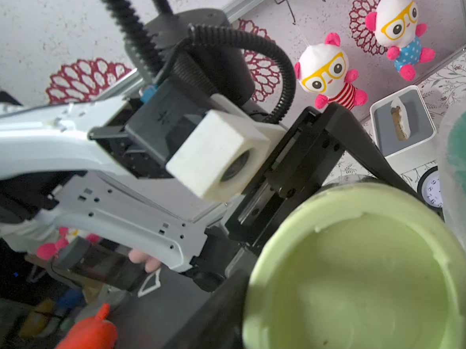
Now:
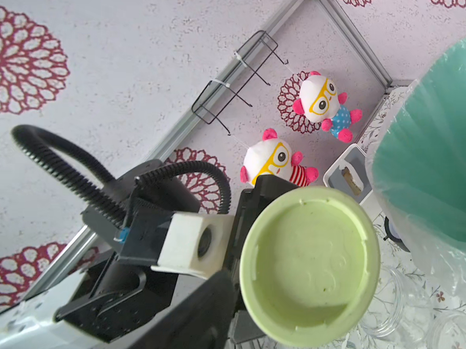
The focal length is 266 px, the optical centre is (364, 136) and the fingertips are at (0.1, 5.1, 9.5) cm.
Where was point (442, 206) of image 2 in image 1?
out of view
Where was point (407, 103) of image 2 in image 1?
out of view
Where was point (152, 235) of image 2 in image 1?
[173, 123]
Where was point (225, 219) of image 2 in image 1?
[273, 136]
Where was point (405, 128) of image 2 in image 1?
out of view
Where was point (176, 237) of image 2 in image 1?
[201, 145]
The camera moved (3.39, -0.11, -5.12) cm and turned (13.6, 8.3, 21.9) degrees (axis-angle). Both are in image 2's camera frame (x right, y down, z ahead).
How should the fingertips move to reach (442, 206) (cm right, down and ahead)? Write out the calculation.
Match in image 1: out of view, so can't triangulate
Depth by eye ≈ 29.3 cm
Right of the camera ≈ 8.6 cm
Down from the camera ≈ 7.3 cm
From the fingertips = (right, down, depth) - fingertips = (8.6, 7.3, 29.3) - (0.1, 5.1, 9.5) = (8.5, 2.2, 19.8) cm
Between the fingers? no
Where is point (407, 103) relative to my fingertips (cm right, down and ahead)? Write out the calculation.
Match in image 1: out of view, so can't triangulate
Depth by eye ≈ 30.3 cm
Right of the camera ≈ 4.9 cm
Down from the camera ≈ -3.5 cm
From the fingertips = (right, down, depth) - fingertips = (4.9, -3.5, 30.3) - (0.1, 5.1, 9.5) = (4.8, -8.6, 20.8) cm
Between the fingers? no
